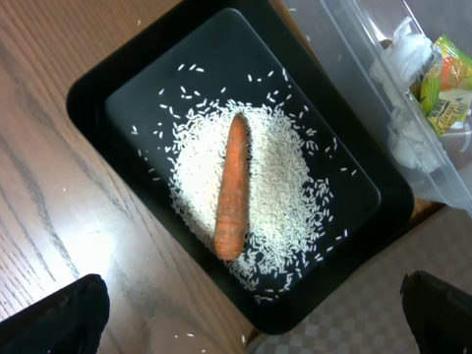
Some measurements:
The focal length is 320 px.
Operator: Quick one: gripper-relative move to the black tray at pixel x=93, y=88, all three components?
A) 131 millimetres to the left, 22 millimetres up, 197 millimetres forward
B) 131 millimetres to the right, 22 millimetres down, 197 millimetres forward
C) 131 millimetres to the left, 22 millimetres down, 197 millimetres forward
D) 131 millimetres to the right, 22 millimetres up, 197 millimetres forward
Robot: A
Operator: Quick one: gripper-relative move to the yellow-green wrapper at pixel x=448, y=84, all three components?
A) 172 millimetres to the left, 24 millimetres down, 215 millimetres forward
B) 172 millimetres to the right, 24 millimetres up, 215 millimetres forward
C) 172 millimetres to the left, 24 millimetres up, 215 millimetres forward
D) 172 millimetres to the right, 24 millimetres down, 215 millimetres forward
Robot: B
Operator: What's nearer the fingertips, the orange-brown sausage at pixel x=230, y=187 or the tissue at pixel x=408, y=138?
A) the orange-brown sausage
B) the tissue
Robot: A
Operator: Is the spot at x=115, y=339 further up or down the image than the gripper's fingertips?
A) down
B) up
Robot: A
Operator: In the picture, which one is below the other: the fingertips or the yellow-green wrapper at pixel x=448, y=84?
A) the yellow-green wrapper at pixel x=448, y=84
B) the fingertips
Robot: B
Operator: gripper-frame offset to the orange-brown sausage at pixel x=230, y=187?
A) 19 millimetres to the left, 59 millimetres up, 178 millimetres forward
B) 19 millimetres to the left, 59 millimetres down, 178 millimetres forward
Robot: B
